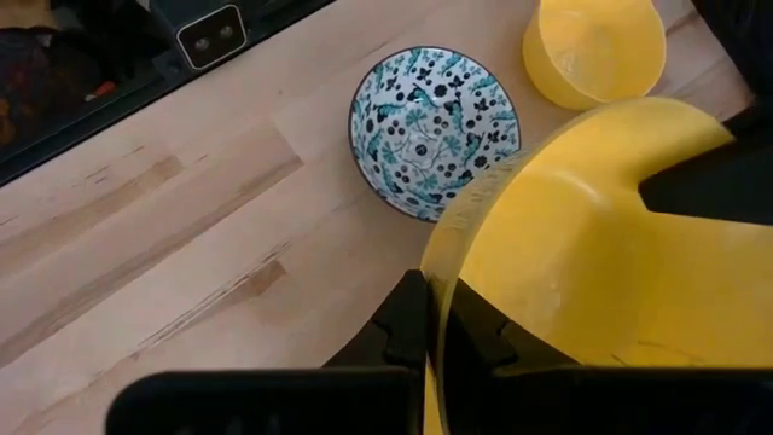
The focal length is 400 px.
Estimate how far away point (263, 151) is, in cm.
29.0
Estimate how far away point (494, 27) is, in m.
0.353
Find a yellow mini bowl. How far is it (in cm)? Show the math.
Location: (594, 40)
Endpoints: (523, 54), (664, 54)
Apparent size = 664 - 523 = 141 px
True size ≈ 11.9 cm
Distance from the camera = focal length × true size / apparent size = 400 × 11.9 / 141 = 33.8 cm
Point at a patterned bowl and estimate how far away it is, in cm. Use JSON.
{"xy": [433, 120], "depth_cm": 30.8}
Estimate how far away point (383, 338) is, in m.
0.068
